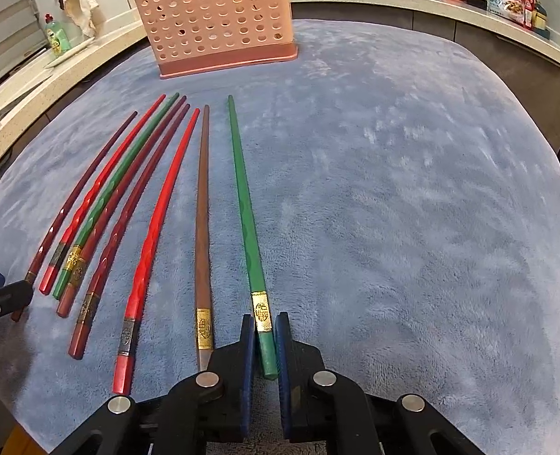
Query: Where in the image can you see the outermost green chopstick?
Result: 246,216
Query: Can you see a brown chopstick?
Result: Yes
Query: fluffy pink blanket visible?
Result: No
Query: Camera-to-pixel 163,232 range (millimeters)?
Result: ~163 mm
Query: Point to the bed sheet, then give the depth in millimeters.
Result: Can't see any bed sheet
